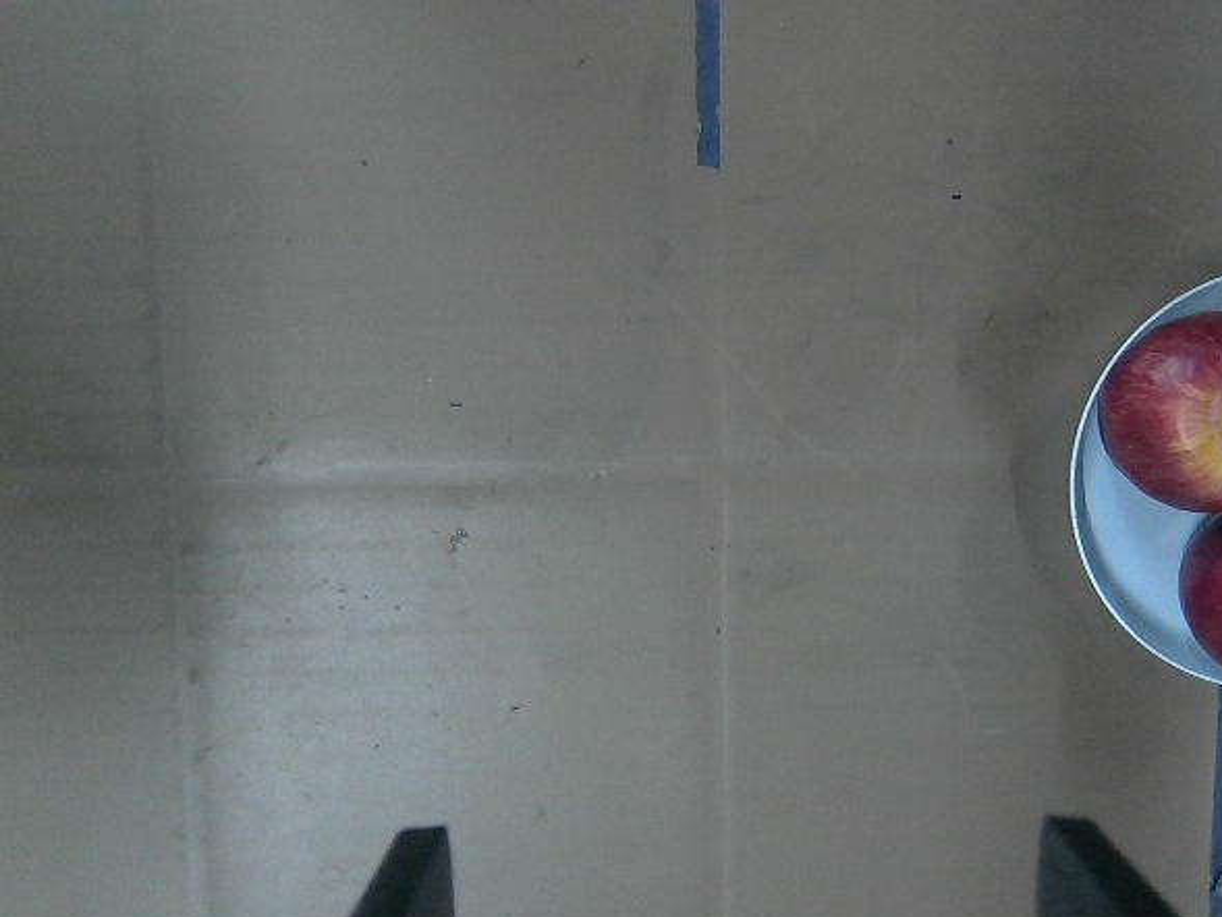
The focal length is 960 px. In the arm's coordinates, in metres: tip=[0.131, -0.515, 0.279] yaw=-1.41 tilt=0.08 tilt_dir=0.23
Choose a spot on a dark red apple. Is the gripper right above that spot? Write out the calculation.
Dark red apple: pixel (1214, 403)
Spot straight below the gripper: (704, 612)
Gap right in the picture: about 0.191 m
Gap up in the picture: about 0.085 m
Picture right, in the arm's axes = (cos(yaw), sin(yaw)) = (cos(-1.41), sin(-1.41)) = (0.160, -0.987)
Picture up, in the arm's axes = (-sin(yaw), cos(yaw)) = (0.987, 0.160)
Move = gap right * picture right + gap up * picture up = 0.191 * (0.160, -0.987) + 0.085 * (0.987, 0.160) = (0.114, -0.175) m
New position = tip + move = (0.131, -0.515) + (0.114, -0.175) = (0.245, -0.690) m
Length of the move = sqrt(0.114^2 + (-0.175)^2) = 0.209 m
Lined up (within 0.02 m)? 0.209 >= 0.02, so no
